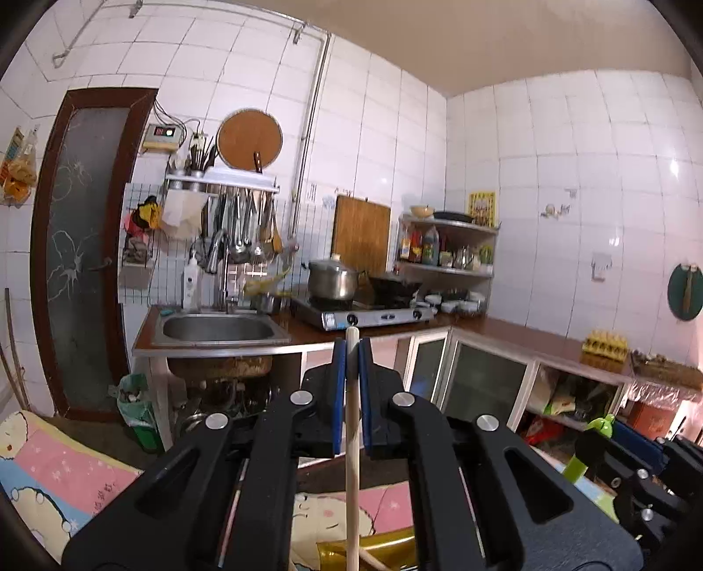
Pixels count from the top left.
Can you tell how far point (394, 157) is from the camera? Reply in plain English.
Its depth is about 1.84 metres.
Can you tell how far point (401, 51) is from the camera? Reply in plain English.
Its depth is about 1.52 metres.
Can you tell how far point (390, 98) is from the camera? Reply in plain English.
Its depth is about 1.75 metres.
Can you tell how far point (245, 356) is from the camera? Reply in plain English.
Its depth is about 0.92 metres.
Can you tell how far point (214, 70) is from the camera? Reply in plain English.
Its depth is about 1.04 metres.
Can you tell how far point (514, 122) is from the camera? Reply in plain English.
Its depth is about 1.60 metres.
